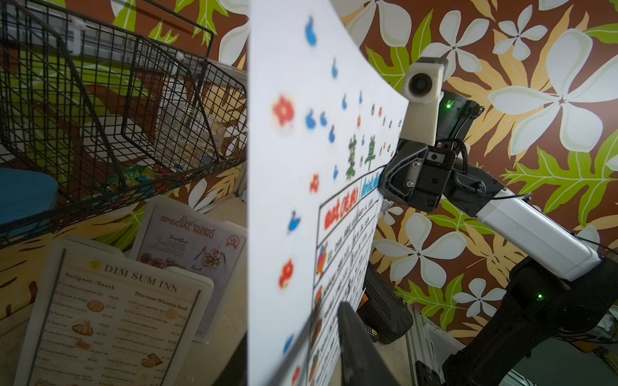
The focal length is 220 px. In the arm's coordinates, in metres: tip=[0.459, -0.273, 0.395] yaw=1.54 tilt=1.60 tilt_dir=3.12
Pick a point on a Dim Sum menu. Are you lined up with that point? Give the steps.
Dim Sum menu: at (114, 320)
Where the gripper would land, going straight down: (307, 313)
Offset right in the image ~ -0.138 m
Offset up in the image ~ 0.106 m (measured in the arm's xy plane; from this camera angle, the point appears below the landing spot)
Image right, in the arm's axes = (cos(yaw), sin(yaw)) = (cos(1.54), sin(1.54)) = (0.031, 1.000)
Image up, in the arm's axes = (-sin(yaw), cos(yaw)) = (-1.000, 0.031)
Move = offset right * image right + offset up * image up = -0.138 * (0.031, 1.000) + 0.106 * (-1.000, 0.031) = (-0.110, -0.135) m
New position = tip + move = (0.459, -0.273) + (-0.110, -0.135) = (0.349, -0.408) m
Distance to move = sqrt((-0.110)**2 + (-0.135)**2) = 0.174 m
Lined up (within 0.02 m)? 0.174 >= 0.02, so no
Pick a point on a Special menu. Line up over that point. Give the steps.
Special menu: at (190, 241)
Where the gripper would land, going straight down: (307, 313)
Offset right in the image ~ -0.114 m
Offset up in the image ~ 0.223 m
Image right, in the arm's axes = (cos(yaw), sin(yaw)) = (cos(1.54), sin(1.54)) = (0.031, 1.000)
Image up, in the arm's axes = (-sin(yaw), cos(yaw)) = (-1.000, 0.031)
Move = offset right * image right + offset up * image up = -0.114 * (0.031, 1.000) + 0.223 * (-1.000, 0.031) = (-0.227, -0.107) m
New position = tip + move = (0.459, -0.273) + (-0.227, -0.107) = (0.232, -0.380) m
Distance to move = sqrt((-0.227)**2 + (-0.107)**2) = 0.251 m
Lined up already (within 0.02 m)? 0.251 >= 0.02, so no
